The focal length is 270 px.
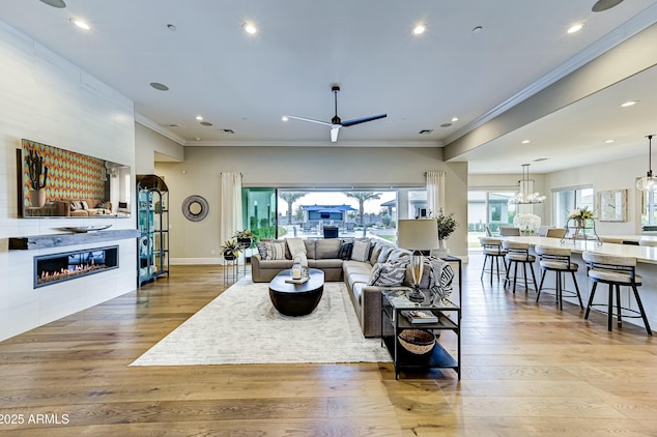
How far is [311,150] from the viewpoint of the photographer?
781cm

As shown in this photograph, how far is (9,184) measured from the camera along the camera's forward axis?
311 centimetres

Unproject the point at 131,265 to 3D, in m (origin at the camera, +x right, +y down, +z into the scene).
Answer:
(-3.65, 0.87, 5.06)

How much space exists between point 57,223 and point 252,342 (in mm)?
3140

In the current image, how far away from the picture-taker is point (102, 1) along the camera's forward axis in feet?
8.79

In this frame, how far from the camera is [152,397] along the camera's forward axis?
6.85 ft

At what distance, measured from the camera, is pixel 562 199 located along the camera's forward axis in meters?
10.2

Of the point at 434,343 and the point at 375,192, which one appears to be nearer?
the point at 434,343

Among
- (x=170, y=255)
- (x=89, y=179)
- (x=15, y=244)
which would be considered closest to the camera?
(x=15, y=244)

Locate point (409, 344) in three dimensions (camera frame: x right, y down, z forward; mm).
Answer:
(724, 1120, 2448)

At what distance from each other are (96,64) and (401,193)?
7225mm

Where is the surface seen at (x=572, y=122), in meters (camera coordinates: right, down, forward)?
(4.11, -1.62, 4.65)

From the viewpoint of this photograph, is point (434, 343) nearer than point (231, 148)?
Yes

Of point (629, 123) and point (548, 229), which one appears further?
point (548, 229)

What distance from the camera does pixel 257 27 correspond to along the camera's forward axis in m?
3.04

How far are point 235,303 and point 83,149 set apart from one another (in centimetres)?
325

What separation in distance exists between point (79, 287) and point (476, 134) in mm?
7938

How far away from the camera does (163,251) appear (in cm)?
625

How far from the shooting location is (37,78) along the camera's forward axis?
3427mm

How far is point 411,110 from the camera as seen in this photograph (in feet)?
18.0

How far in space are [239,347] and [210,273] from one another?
405 centimetres

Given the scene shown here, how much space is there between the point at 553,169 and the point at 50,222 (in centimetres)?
1318

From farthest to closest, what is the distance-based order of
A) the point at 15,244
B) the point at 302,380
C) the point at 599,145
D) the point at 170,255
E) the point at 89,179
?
the point at 170,255 → the point at 599,145 → the point at 89,179 → the point at 15,244 → the point at 302,380
